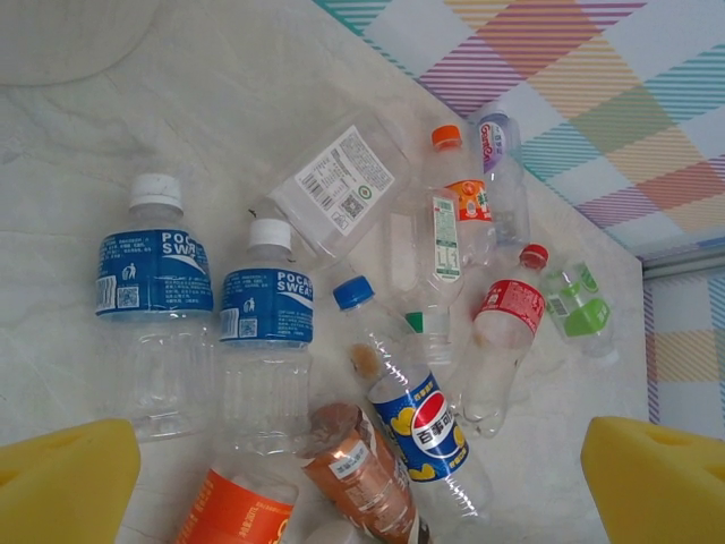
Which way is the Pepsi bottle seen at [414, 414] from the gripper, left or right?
right
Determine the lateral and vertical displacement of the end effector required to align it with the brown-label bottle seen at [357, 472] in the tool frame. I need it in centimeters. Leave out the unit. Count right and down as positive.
(0.1, 18.1)
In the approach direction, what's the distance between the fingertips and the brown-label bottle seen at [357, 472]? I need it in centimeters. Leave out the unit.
14.4
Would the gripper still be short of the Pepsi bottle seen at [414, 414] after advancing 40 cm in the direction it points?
No
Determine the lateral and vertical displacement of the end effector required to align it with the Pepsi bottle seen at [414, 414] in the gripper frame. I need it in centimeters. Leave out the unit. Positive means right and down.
(4.5, 17.9)
